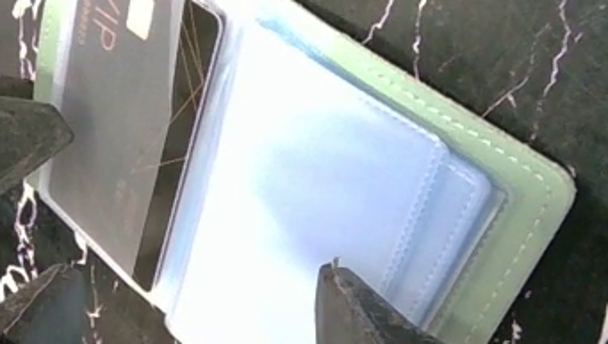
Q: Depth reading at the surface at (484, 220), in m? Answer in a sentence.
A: Looking through the camera, the surface at (484, 220) is about 0.151 meters away.
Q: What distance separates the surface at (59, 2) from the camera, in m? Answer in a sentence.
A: The distance from the camera to the surface at (59, 2) is 0.231 meters.
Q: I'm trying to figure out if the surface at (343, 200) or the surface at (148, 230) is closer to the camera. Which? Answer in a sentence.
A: Between the surface at (148, 230) and the surface at (343, 200), the nearer to the camera turns out to be the surface at (343, 200).
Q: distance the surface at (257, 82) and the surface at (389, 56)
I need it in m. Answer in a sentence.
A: The surface at (389, 56) lies at a distance from the surface at (257, 82) of about 0.033 meters.
